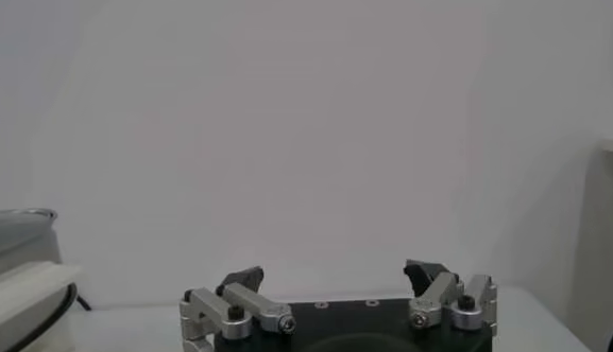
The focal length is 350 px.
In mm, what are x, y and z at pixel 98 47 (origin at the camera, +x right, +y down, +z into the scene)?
(-309, -191, 532)

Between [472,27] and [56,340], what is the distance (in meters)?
0.566

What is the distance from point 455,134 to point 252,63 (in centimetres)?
31.1

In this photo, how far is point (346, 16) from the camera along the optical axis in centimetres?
48.8

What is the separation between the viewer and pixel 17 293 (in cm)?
21.4

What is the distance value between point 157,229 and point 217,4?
358 mm

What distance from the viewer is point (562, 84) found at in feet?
1.565

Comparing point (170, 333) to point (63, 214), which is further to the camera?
point (63, 214)

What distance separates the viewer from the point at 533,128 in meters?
0.492

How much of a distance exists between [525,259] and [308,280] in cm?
34.5

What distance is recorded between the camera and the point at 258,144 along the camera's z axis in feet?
1.755

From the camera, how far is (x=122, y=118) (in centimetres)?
54.7

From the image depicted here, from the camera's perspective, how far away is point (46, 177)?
1.893ft

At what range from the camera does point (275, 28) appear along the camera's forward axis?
0.501 metres

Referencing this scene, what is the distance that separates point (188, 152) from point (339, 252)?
28.5 centimetres

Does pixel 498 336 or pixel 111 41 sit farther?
pixel 111 41

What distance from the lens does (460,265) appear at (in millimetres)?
543

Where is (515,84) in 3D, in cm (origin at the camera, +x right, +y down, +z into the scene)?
(29.3, -12.8, 48.3)

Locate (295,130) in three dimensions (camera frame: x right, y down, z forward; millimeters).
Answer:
(-15, -67, 526)

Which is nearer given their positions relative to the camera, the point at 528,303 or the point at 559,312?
the point at 528,303

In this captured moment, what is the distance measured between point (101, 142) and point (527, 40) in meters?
0.642

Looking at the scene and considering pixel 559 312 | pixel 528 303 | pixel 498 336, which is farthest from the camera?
pixel 559 312

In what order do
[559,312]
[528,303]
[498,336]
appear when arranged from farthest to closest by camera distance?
[559,312] > [528,303] > [498,336]
